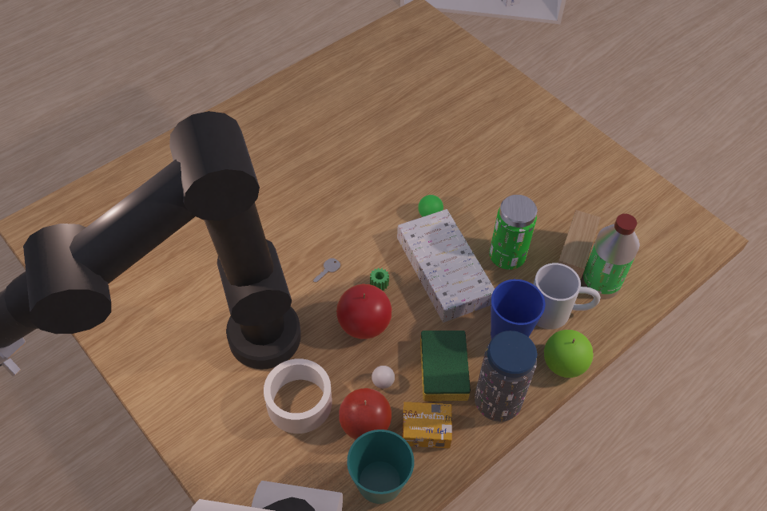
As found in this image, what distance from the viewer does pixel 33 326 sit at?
3.082ft

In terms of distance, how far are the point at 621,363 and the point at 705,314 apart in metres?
0.301

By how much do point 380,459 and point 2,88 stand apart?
2.187 meters

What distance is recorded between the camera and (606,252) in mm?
1235

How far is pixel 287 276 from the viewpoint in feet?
4.385

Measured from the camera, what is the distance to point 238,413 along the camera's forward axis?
1.197 meters

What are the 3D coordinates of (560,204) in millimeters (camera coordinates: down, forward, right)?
(-88, 1434, 307)

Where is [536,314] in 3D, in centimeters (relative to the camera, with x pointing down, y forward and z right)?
(8.8, 122.4, 22.6)

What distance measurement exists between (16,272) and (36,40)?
0.990 metres

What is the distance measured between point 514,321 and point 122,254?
24.82 inches

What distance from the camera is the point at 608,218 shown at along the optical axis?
1.418m

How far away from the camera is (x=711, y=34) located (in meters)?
2.956

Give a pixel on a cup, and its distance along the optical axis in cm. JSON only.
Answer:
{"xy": [515, 307], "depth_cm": 126.3}

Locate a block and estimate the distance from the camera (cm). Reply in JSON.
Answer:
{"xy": [579, 241], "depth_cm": 130.8}

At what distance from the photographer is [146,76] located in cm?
278.0

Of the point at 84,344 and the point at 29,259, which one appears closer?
the point at 29,259

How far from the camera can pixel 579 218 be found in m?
1.335

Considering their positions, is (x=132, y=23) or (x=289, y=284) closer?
(x=289, y=284)

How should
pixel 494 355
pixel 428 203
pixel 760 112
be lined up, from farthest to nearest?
pixel 760 112 > pixel 428 203 > pixel 494 355
